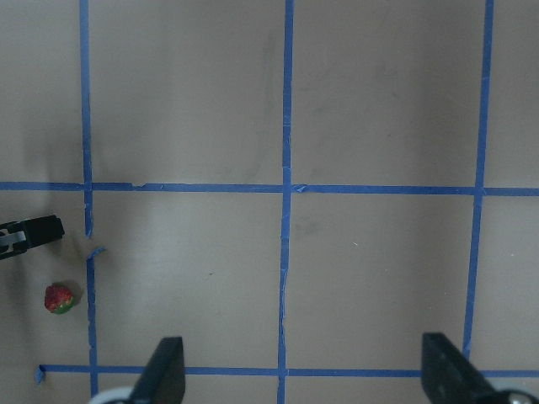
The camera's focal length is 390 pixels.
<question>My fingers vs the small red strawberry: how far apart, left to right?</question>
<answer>27.2 centimeters to the left</answer>
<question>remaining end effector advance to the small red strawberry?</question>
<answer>30.3 centimeters</answer>
